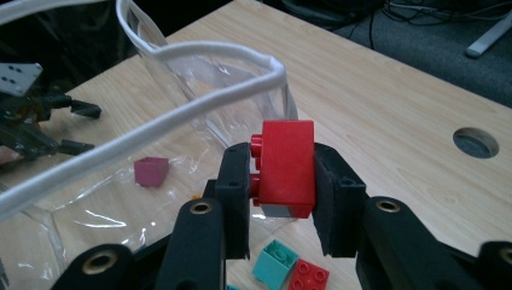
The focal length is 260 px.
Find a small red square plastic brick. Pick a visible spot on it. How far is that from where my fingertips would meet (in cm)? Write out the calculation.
Where the fingertips would meet: pixel (276, 160), depth ≈ 11.2 cm
Small red square plastic brick: pixel (151, 166), depth ≈ 32.5 cm
Ahead = object depth - fingertip depth = 32.5 - 11.2 = 21.3 cm
Right of the fingertips ≈ -13.8 cm
Down from the fingertips ≈ 1.9 cm
Straight-line distance = √(ahead² + right² + down²) = √(21.3² + (-13.8)² + 1.9²) = 25.5 cm
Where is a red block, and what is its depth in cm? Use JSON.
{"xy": [283, 146], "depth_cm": 10.1}
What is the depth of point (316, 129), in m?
0.368
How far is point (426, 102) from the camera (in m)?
0.377
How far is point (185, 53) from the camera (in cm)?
17.0
